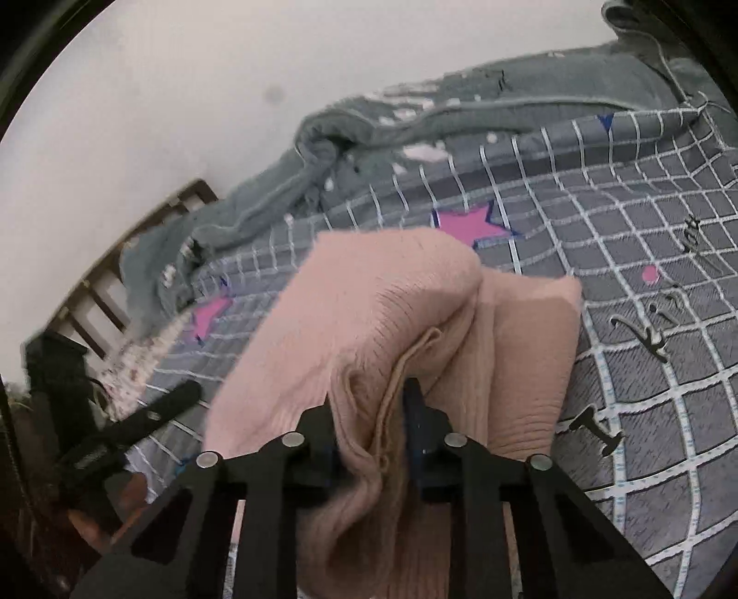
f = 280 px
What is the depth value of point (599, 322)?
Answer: It's about 13.2 centimetres away.
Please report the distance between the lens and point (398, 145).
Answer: The camera is 37.2 centimetres from point (398, 145).
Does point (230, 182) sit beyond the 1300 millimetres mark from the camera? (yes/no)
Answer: no
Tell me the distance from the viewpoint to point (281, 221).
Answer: The depth is 49.6 centimetres.
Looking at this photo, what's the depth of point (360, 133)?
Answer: Roughly 38.5 centimetres.
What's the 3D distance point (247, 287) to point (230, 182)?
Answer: Roughly 81.7 centimetres.
